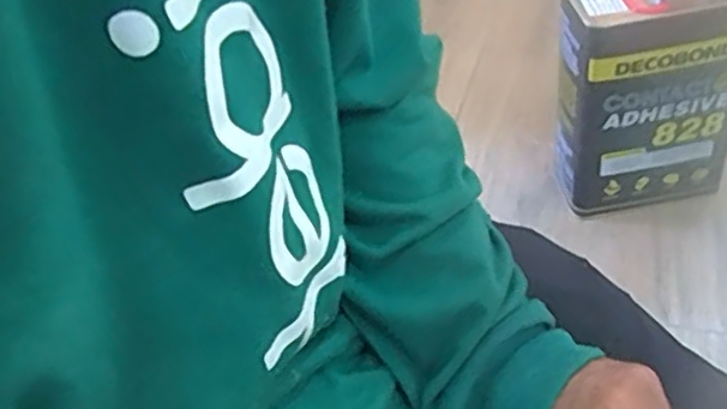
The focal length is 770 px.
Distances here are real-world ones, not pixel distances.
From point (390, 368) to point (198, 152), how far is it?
0.173 meters

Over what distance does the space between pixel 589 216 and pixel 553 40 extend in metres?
0.352

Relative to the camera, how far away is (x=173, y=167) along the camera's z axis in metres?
0.246

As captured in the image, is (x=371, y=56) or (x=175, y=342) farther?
(x=371, y=56)

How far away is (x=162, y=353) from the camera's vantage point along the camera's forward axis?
0.889ft

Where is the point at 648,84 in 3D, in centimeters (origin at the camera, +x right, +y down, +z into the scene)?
(25.9, -10.9, 67.1)

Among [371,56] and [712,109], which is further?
[712,109]

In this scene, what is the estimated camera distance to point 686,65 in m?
0.656

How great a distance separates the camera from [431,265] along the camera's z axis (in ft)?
1.180

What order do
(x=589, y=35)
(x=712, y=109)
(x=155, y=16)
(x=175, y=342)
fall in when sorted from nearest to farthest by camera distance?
(x=155, y=16)
(x=175, y=342)
(x=589, y=35)
(x=712, y=109)

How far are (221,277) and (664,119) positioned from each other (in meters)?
0.557

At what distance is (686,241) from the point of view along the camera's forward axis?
0.732 m

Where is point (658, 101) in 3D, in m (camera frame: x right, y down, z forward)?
(0.273, -0.095, 0.685)

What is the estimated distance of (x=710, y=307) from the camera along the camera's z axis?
0.692 metres

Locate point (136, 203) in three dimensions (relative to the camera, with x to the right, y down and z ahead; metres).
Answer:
(-0.071, -0.001, 0.250)

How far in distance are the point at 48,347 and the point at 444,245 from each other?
0.609 feet

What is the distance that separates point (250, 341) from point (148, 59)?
0.111 metres

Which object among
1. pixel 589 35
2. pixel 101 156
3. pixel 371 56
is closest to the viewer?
pixel 101 156

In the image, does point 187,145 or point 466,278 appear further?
point 466,278

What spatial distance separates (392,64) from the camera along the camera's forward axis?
0.351 meters

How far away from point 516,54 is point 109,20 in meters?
0.909

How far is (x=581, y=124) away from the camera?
27.73 inches

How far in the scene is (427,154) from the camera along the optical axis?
0.372 meters
